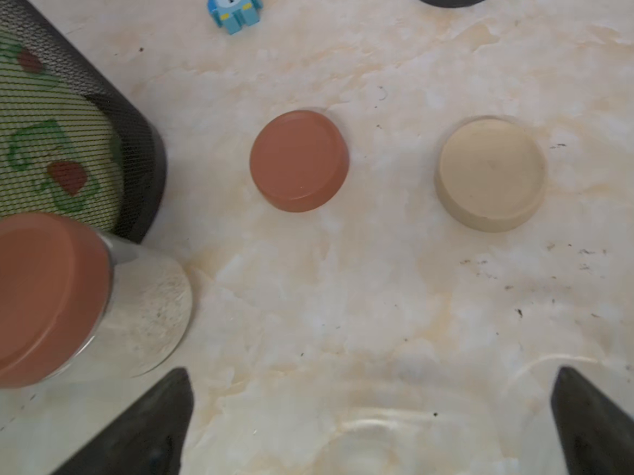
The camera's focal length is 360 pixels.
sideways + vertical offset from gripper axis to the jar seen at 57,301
It's 15.6cm to the left and 4.0cm down in the gripper's frame.
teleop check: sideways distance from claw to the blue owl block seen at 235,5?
Something like 14.3cm to the left.
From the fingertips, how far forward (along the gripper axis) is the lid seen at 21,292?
Approximately 7.8cm.
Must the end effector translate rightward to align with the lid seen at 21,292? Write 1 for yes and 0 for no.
0
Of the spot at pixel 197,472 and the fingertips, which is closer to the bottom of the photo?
The spot at pixel 197,472 is closer to the bottom edge than the fingertips.
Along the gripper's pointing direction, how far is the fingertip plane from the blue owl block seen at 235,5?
35.4cm forward.
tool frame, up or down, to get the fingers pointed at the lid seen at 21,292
Move the gripper down.
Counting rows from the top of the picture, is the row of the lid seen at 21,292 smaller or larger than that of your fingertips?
The row number is smaller for the lid seen at 21,292.
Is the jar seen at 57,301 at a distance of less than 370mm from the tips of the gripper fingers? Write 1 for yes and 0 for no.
1
